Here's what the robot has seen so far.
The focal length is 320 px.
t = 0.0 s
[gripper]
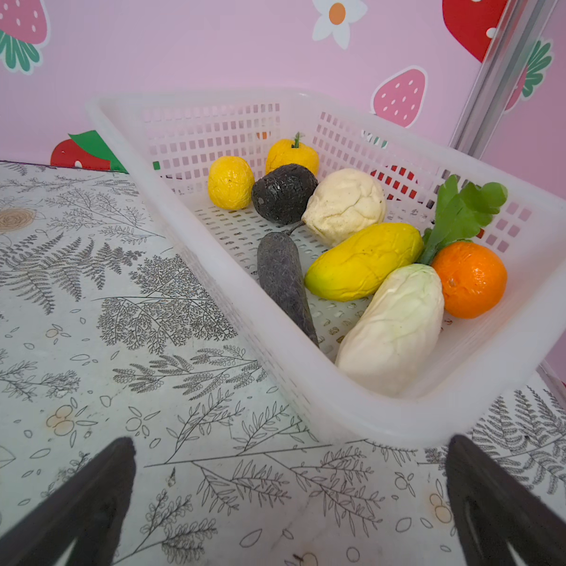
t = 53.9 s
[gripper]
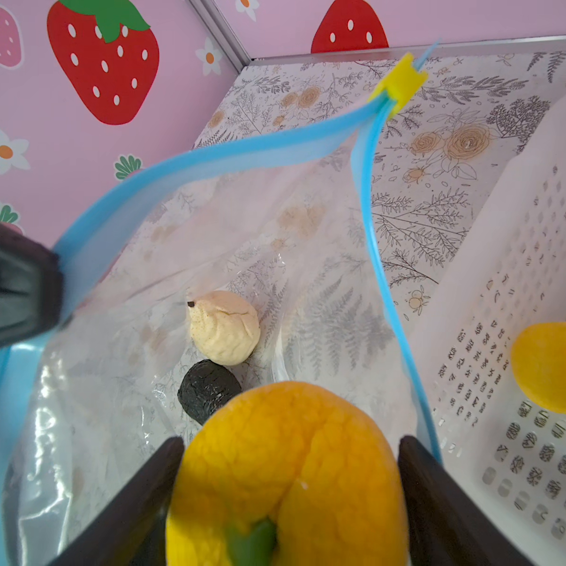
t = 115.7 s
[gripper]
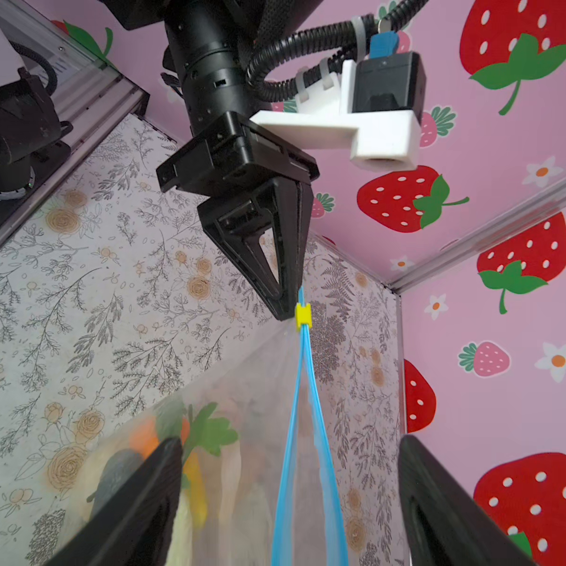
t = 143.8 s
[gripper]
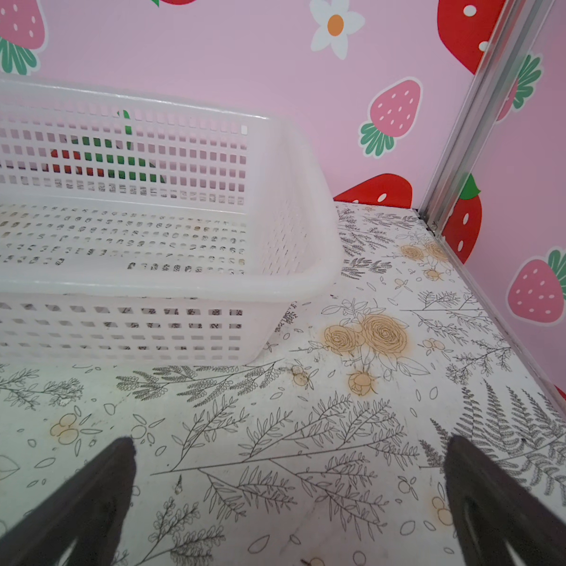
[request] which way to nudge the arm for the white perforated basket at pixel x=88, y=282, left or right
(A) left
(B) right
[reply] A
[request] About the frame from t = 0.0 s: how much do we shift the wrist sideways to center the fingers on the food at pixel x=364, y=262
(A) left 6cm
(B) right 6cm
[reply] B
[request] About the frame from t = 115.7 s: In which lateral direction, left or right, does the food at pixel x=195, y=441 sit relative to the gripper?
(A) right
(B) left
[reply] B
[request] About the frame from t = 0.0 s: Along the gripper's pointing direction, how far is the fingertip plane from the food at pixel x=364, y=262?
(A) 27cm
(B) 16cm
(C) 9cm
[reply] B
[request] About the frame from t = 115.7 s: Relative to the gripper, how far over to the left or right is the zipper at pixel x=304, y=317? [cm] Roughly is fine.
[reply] Right 1cm.
